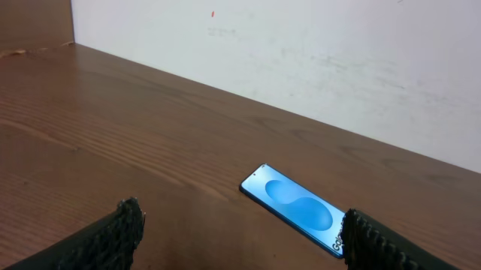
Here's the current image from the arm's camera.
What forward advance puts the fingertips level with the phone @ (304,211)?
Around 18.1 centimetres to go.
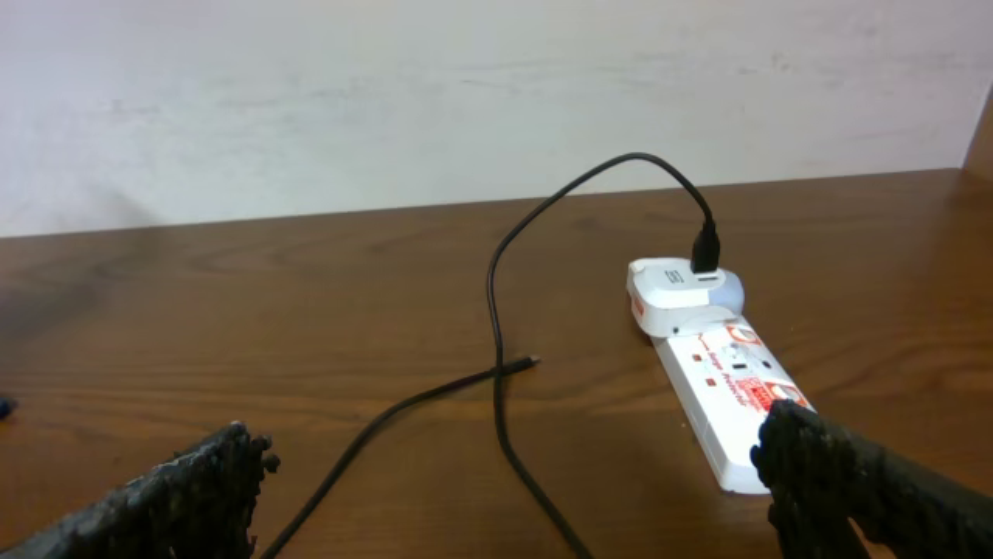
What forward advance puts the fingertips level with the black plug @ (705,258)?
Around 24.1 centimetres to go.
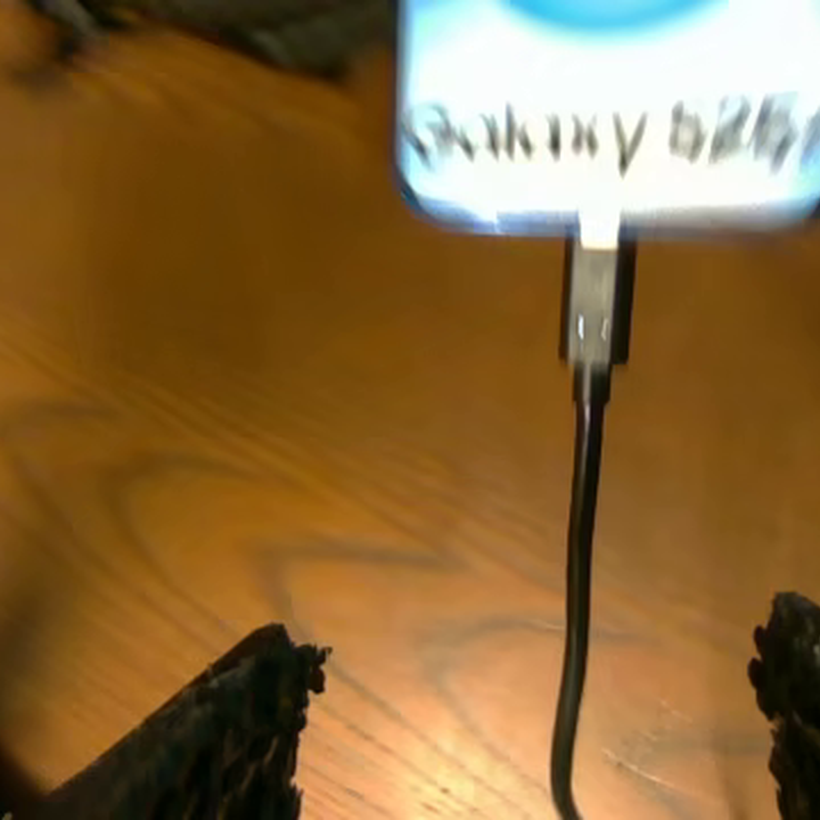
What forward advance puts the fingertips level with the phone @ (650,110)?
Around 4.8 centimetres to go.
